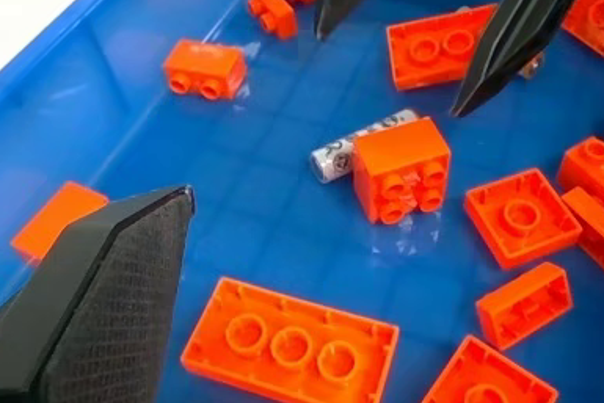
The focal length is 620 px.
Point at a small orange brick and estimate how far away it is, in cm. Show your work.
Pixel: (400, 170)
Endpoints: (355, 185), (449, 158)
Span in pixels = √((449 - 355)² + (185 - 158)²) = 98 px
Real span ≈ 3.4 cm
Distance from the camera = focal length · real span / span in pixels = 620 · 3.4 / 98 = 21.5 cm
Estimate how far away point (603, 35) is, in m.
0.273
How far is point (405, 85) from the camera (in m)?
0.258
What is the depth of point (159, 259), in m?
0.084
